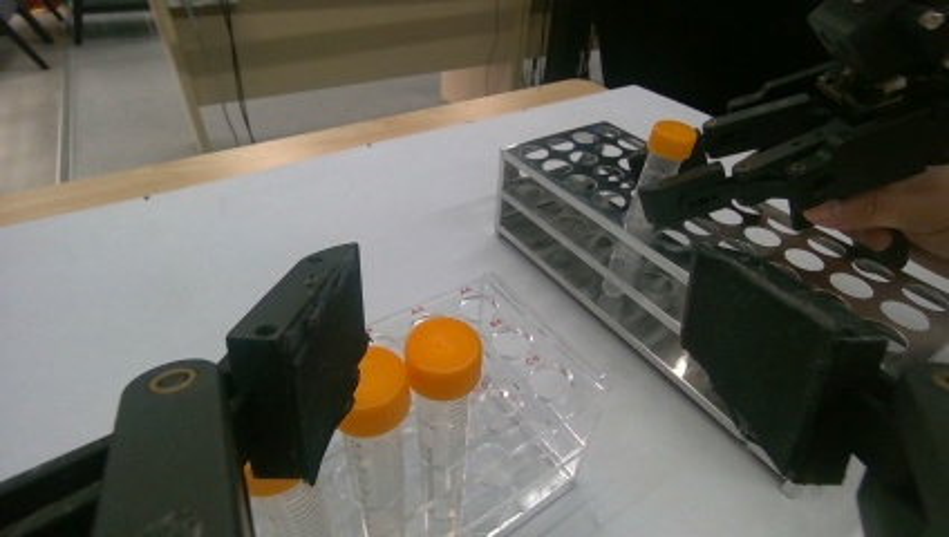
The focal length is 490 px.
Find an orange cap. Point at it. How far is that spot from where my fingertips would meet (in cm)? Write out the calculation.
Where the fingertips would meet: at (517, 277), depth ≈ 11.2 cm
Orange cap: at (444, 343), depth ≈ 13.0 cm
Forward = object depth - fingertip depth = 13.0 - 11.2 = 1.8 cm
Right of the fingertips ≈ -1.8 cm
Down from the fingertips ≈ 1.8 cm
Straight-line distance = √(forward² + right² + down²) = √(1.8² + (-1.8)² + 1.8²) = 3.1 cm
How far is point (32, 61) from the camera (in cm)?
268.6
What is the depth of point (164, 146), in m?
1.983
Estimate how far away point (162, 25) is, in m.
1.306
